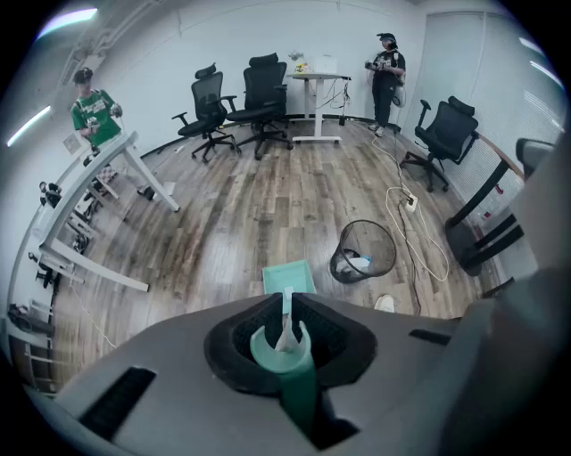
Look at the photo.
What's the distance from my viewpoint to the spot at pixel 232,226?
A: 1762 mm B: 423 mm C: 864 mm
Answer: C
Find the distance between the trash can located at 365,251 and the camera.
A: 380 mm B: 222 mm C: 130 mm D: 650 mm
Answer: D
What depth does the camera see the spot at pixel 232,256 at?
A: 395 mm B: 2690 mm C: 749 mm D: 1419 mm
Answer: C
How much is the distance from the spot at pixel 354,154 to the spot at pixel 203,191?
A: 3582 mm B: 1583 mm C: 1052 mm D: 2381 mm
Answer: B
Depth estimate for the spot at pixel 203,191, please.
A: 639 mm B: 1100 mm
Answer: B
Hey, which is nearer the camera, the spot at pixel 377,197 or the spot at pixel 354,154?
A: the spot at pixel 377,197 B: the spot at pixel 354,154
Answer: A
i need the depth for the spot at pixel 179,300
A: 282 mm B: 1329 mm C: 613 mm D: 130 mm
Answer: C
